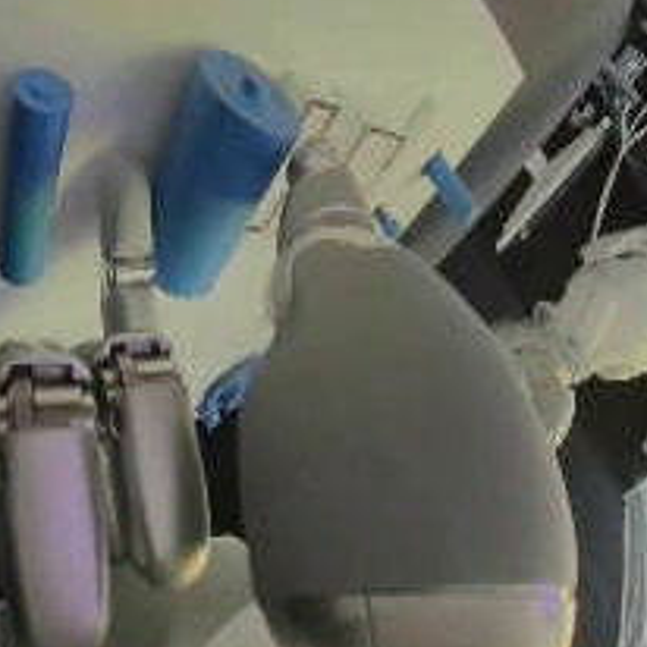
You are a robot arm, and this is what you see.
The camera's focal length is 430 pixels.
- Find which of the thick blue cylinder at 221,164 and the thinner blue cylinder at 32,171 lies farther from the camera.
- the thick blue cylinder
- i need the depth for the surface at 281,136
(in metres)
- 0.107 m
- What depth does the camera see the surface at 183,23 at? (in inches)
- 3.8 in
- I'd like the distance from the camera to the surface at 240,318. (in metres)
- 0.274 m
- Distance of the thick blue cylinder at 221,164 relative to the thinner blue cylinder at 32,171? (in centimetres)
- 4.9 cm
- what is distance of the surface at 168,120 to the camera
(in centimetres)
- 11.6 cm
